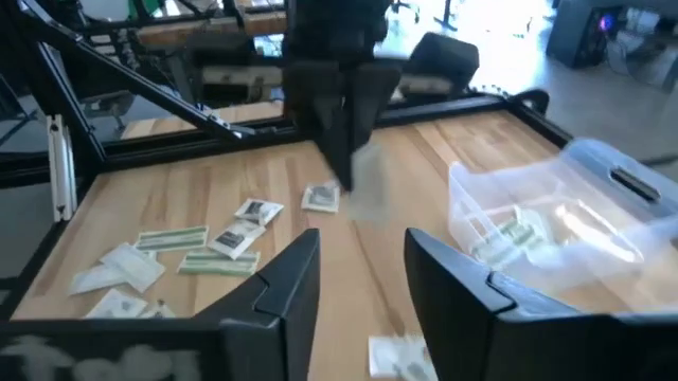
- What's the distance to the surface at column 152, row 215 from the camera position? Round it. Tell me briefly.
- Approximately 46 centimeters.
- I'd like the distance from the camera to the surface at column 481, row 233. Round it. Tell me briefly.
- Roughly 38 centimeters from the viewpoint.
- what is distance between the surface at column 152, row 215 and the surface at column 666, row 214
Round it. Tell me briefly.
- Approximately 59 centimeters.
- How far is the surface at column 357, row 28 away from the surface at column 149, row 212? Round it. Tell me briefly.
- It's about 39 centimeters.
- The surface at column 149, row 212 and the surface at column 638, row 20: which of them is farther from the lens? Tell me briefly.
- My answer is the surface at column 638, row 20.
